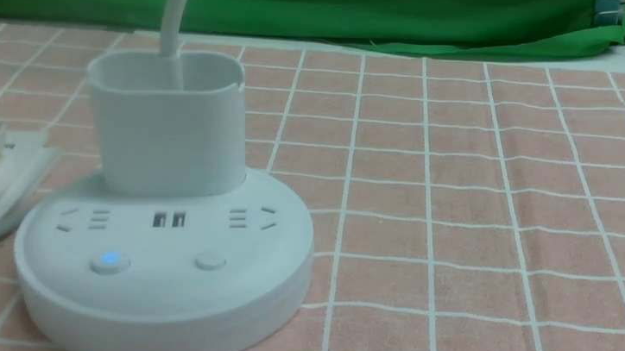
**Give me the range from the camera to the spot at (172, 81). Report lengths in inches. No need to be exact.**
Approximately 15 inches

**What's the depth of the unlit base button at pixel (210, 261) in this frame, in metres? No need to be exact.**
Approximately 0.34 metres

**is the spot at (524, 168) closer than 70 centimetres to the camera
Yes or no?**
Yes

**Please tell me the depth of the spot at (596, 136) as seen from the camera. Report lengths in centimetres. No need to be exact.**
Approximately 50 centimetres

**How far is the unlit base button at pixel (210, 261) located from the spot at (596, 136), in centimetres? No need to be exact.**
Approximately 29 centimetres

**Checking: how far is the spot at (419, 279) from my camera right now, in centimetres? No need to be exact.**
Approximately 38 centimetres

